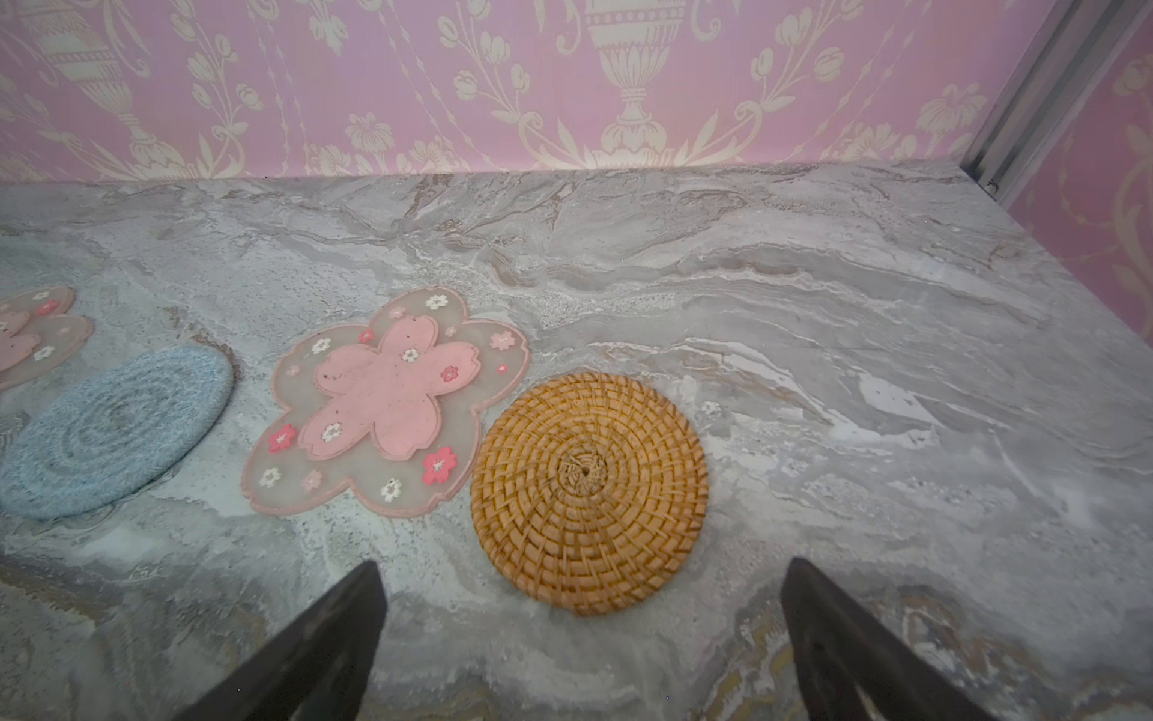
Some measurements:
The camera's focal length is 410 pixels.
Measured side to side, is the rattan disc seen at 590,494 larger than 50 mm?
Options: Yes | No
Yes
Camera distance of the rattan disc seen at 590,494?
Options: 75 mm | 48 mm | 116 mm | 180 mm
180 mm
